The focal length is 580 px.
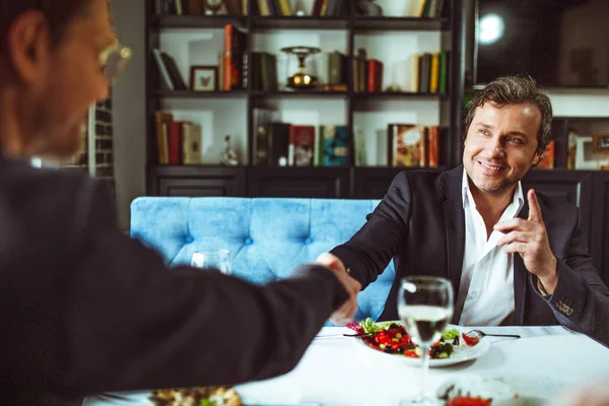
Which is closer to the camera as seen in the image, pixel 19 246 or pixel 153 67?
pixel 19 246

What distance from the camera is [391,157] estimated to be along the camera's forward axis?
3850 mm

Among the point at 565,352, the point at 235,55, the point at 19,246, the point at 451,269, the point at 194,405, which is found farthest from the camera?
the point at 235,55

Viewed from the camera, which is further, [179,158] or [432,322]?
[179,158]

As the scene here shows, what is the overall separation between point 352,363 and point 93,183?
2.21ft

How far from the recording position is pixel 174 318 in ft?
1.85

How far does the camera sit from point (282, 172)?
374 cm

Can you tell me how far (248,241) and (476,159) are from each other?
748 mm

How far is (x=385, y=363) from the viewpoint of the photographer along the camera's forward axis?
3.49ft

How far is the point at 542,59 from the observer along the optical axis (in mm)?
3816

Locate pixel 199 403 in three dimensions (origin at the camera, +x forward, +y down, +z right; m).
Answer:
(0.80, 0.28, -0.15)

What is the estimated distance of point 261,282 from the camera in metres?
1.80

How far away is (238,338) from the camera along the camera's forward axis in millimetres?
604

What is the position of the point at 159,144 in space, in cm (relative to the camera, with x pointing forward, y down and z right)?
(379, -38, -95)

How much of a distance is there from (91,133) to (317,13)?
1.58 metres

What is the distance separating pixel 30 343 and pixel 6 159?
0.22 metres

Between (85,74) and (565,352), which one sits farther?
(565,352)

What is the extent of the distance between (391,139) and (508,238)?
2.54 m

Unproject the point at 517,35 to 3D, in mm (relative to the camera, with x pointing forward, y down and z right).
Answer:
(3777, -1099, 1392)

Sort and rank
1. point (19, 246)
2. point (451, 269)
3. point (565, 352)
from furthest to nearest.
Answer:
1. point (451, 269)
2. point (565, 352)
3. point (19, 246)

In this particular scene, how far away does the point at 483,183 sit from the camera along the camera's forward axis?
172 centimetres

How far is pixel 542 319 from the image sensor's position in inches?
61.7

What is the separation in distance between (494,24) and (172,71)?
2.14 metres
